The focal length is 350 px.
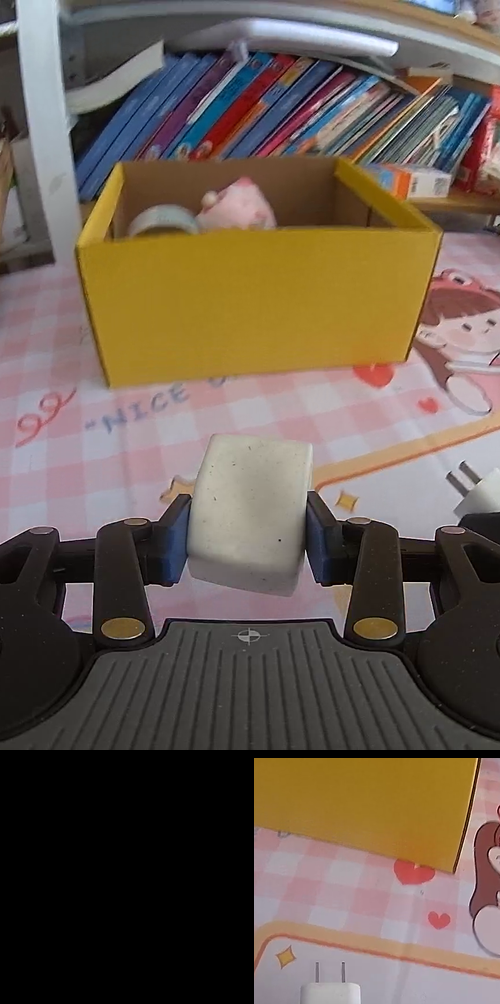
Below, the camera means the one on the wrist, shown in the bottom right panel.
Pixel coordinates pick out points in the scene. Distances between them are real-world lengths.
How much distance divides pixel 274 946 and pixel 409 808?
13.8 centimetres

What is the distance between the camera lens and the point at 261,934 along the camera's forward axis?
9.40 inches

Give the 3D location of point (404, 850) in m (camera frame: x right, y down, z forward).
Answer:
(0.022, -0.025, 0.285)

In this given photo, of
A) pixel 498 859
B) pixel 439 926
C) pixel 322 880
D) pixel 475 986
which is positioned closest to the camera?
pixel 475 986

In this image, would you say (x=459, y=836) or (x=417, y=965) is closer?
(x=417, y=965)

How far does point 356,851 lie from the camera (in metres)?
0.302

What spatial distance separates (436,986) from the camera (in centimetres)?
21.8

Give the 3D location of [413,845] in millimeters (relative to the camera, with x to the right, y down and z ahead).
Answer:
(29, -28, 279)

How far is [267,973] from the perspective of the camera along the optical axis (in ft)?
0.714

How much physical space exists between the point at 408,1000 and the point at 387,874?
108mm

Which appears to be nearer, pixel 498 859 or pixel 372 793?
pixel 372 793

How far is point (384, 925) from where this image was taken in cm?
25.0

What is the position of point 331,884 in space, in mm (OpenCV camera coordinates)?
(-35, 3, 274)

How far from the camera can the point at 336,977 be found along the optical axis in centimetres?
21.9

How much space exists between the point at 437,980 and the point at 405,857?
4.36 inches

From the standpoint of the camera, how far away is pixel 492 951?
0.237 metres

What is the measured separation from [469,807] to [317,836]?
0.443 ft

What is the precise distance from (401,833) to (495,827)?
0.393 ft

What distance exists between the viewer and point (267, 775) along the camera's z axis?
0.884ft

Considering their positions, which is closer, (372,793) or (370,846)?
(372,793)

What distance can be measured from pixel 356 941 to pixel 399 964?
0.034 m

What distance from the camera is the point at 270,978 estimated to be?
21.5 centimetres

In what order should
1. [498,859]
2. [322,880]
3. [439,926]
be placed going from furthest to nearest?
[498,859]
[322,880]
[439,926]
